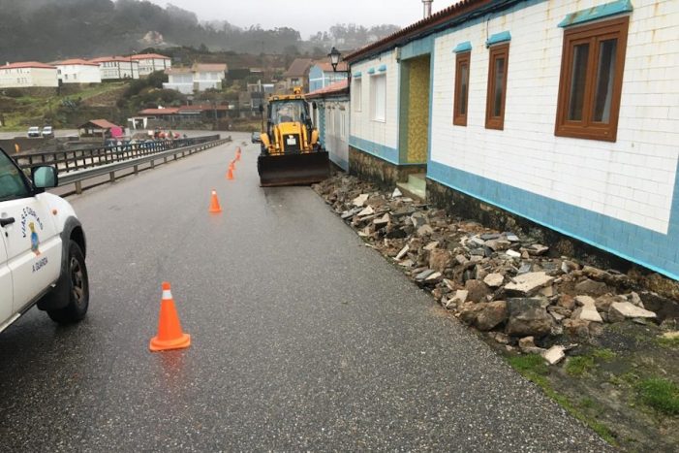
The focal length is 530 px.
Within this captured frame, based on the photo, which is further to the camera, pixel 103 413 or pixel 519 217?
pixel 519 217

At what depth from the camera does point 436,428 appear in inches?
150

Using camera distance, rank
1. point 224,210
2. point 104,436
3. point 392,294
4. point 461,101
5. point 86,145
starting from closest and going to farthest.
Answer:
point 104,436 → point 392,294 → point 461,101 → point 224,210 → point 86,145

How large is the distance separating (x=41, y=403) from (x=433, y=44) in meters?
10.7

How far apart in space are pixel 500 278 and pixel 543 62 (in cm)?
340

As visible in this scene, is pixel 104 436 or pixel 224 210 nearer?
pixel 104 436

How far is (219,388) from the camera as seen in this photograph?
443 cm

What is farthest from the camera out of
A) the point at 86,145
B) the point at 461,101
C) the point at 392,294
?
the point at 86,145

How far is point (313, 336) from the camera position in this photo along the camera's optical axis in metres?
5.49

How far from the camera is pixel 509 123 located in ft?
28.5

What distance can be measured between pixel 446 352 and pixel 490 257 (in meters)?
2.79

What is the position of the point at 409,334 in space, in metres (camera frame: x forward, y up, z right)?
(5.51, -1.12, 0.73)

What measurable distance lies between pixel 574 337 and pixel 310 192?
13.1 metres

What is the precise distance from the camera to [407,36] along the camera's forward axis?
1359 cm

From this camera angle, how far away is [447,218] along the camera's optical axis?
431 inches

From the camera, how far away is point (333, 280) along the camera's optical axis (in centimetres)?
749

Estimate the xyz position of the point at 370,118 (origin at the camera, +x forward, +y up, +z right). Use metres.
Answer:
(17.56, 3.57, 1.03)

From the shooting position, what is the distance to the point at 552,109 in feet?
24.4

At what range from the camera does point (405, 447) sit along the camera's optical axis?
3586 mm

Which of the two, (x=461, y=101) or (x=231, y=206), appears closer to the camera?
(x=461, y=101)

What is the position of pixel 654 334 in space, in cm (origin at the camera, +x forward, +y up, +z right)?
(488, -99, 290)

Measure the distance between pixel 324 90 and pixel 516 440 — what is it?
2588 cm

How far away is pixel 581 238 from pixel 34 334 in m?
6.55
